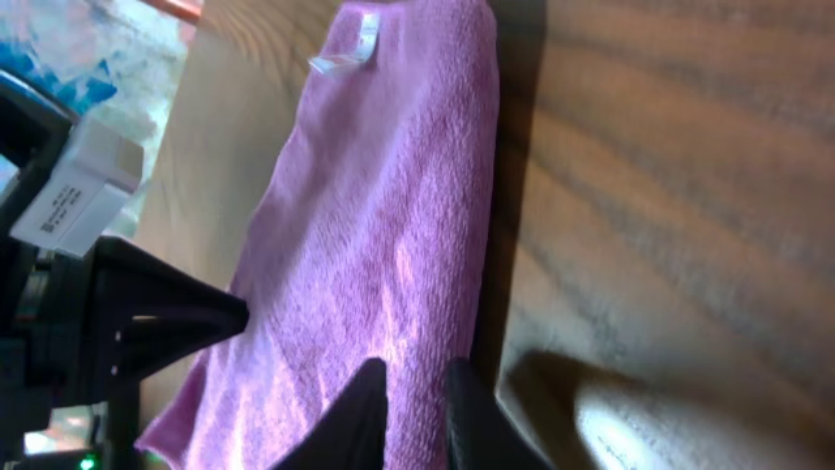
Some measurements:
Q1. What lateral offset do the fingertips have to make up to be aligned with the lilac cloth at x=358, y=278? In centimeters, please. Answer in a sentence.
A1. The TCP must translate sideways to align with the lilac cloth at x=358, y=278, by 1.8cm left.

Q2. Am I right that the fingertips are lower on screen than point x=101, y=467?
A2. No.

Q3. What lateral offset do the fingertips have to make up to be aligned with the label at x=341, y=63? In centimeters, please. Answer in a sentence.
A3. The TCP must translate sideways to align with the label at x=341, y=63, by 3.3cm left.

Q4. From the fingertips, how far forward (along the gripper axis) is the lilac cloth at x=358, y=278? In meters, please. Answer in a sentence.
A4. The approach-axis offset between the TCP and the lilac cloth at x=358, y=278 is 0.049m.

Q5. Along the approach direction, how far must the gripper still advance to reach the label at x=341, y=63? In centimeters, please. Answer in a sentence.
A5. In the gripper's forward direction, the gap from the tips to the label at x=341, y=63 measures 12.7cm.

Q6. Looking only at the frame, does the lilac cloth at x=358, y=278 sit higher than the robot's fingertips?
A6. Yes.

